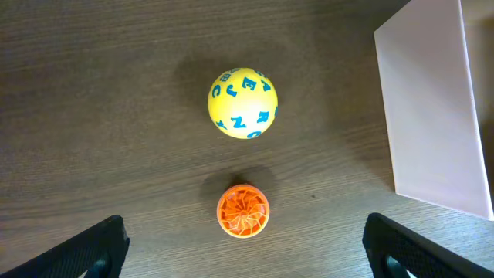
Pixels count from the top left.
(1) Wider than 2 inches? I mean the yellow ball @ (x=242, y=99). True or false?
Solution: True.
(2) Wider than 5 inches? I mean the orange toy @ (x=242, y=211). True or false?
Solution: False.
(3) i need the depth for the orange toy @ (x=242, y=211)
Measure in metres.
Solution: Approx. 0.240 metres.
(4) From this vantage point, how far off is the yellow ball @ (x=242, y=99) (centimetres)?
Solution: Approx. 21.1 centimetres.
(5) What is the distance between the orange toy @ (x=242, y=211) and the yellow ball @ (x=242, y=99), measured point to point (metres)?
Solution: Approx. 0.106 metres.
